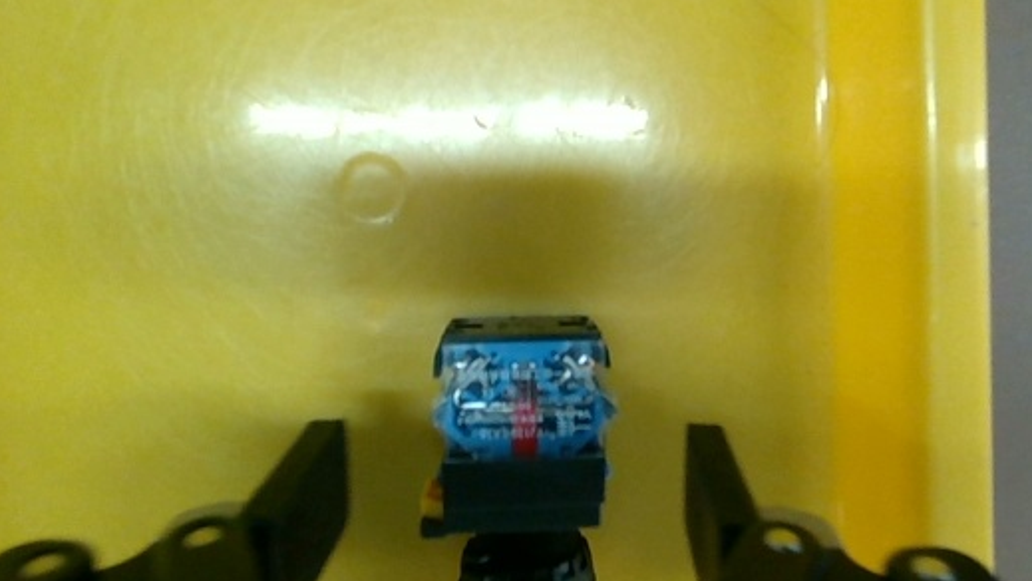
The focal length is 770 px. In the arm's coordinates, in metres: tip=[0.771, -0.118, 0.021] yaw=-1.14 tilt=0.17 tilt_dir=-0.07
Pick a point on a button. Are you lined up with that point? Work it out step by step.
Button: pixel (523, 424)
Where the gripper would land: (521, 458)
Gap right in the picture: about 0.001 m
Gap up in the picture: about 0.011 m
Picture right, in the arm's axes = (cos(yaw), sin(yaw)) = (cos(-1.14), sin(-1.14)) = (0.418, -0.909)
Picture up, in the arm's axes = (-sin(yaw), cos(yaw)) = (0.909, 0.418)
Move = gap right * picture right + gap up * picture up = 0.001 * (0.418, -0.909) + 0.011 * (0.909, 0.418) = (0.010, 0.004) m
Goal = tip + move = (0.771, -0.118) + (0.010, 0.004) = (0.781, -0.114) m
Length of the move = sqrt(0.010^2 + 0.004^2) = 0.011 m
Lined up (within 0.02 m)? 0.011 < 0.02, so yes
